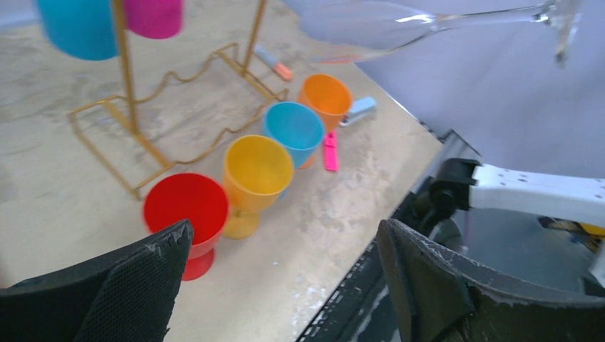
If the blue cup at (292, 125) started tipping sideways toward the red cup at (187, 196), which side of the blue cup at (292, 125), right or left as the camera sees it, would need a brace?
left
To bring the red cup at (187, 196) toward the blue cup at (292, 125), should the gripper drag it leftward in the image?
no
